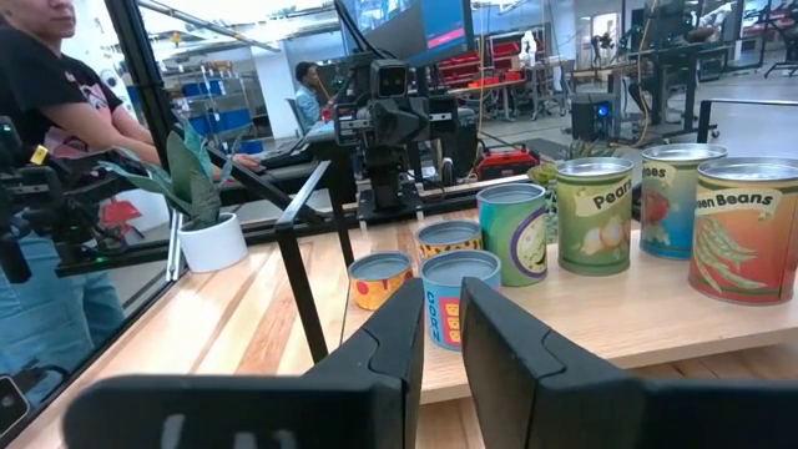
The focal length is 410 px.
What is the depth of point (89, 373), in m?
0.443
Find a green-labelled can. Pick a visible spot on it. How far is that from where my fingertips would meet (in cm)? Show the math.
Where the fingertips would meet: pixel (443, 296), depth ≈ 10.9 cm
Green-labelled can: pixel (511, 203), depth ≈ 36.8 cm
Ahead = object depth − fingertip depth = 36.8 − 10.9 = 25.9 cm
Right of the fingertips ≈ 8.7 cm
Down from the fingertips ≈ -4.0 cm
Straight-line distance = √(ahead² + right² + down²) = √(25.9² + 8.7² + (-4.0)²) = 27.6 cm
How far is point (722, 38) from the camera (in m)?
3.104
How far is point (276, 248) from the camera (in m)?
0.723
